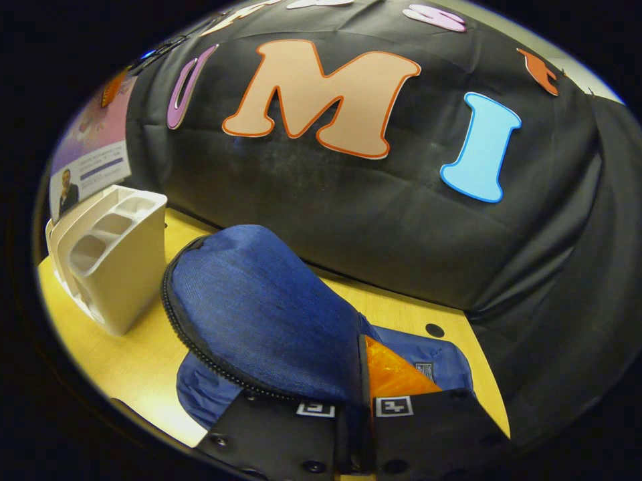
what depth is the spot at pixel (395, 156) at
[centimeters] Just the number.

38.6

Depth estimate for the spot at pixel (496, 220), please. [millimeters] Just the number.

373

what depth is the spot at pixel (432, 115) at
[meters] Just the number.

0.329

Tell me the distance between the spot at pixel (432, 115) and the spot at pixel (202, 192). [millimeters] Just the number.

605

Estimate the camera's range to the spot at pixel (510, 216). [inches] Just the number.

14.1

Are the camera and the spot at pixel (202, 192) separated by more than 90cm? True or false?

False

